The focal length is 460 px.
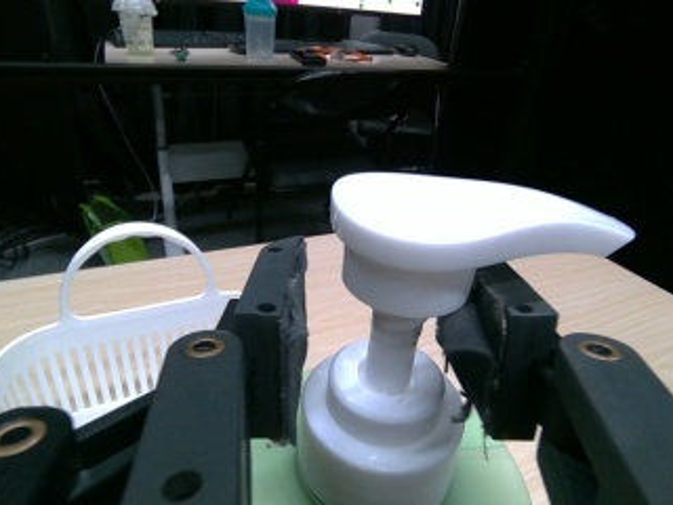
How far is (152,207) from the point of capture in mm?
2028

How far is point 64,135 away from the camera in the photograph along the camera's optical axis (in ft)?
4.666

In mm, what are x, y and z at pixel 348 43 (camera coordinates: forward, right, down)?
(1646, 41, -757)

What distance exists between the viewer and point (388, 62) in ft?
4.369

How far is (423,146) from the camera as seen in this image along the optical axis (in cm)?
209.2

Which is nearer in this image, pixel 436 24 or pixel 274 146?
pixel 274 146

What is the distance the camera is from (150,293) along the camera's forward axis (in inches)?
18.71

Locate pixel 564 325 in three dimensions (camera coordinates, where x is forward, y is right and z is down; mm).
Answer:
(484, 242, 77)

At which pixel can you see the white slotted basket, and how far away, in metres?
(102, 348), 0.288 metres

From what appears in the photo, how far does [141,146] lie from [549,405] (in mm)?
2048

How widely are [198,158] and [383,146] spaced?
0.692 meters

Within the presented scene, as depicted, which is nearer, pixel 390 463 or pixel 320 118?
pixel 390 463

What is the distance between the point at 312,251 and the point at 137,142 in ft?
5.163

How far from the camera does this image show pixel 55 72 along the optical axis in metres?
0.904

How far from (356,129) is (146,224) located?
4.716ft

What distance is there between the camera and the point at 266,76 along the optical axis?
3.622 feet

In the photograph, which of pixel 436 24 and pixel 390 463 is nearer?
pixel 390 463

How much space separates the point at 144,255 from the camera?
1370mm
